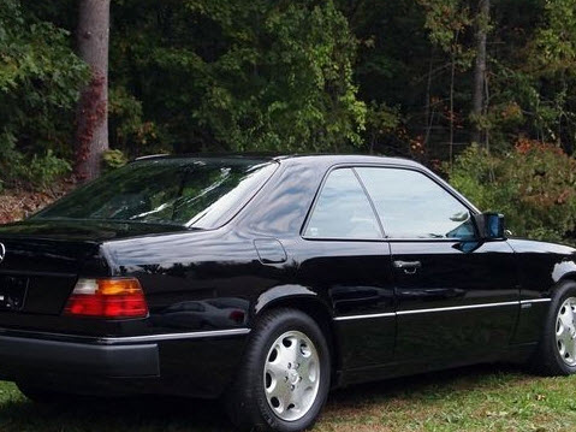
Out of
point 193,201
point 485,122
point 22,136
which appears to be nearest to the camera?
point 193,201

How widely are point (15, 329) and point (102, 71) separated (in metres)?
13.7

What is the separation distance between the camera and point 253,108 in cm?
2260

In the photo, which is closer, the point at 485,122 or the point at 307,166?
the point at 307,166

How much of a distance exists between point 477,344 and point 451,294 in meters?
0.49

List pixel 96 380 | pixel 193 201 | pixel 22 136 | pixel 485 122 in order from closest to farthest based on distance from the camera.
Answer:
pixel 96 380 < pixel 193 201 < pixel 22 136 < pixel 485 122

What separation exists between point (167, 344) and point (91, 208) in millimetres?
1334

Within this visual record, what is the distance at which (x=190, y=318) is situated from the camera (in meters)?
4.94

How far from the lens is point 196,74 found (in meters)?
22.8

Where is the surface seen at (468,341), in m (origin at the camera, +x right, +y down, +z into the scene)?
(1.14, 0.79, 6.58)

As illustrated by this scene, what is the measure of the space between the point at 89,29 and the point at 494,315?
487 inches

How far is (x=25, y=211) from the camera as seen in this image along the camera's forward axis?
16471mm

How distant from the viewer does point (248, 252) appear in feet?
17.2

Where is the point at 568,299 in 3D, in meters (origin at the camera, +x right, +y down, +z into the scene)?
(2.00, 0.59, 7.48)

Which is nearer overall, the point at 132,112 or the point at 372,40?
the point at 132,112

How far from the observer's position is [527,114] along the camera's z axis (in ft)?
90.0

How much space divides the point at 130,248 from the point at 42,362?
26.3 inches

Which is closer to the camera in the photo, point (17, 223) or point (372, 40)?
point (17, 223)

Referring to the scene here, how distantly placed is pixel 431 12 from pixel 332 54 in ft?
9.49

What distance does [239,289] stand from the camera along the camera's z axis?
5.15 m

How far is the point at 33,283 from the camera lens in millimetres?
4933

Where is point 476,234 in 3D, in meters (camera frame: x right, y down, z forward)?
(1.23, 0.12, 6.82)

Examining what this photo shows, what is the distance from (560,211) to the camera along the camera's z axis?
22570 mm
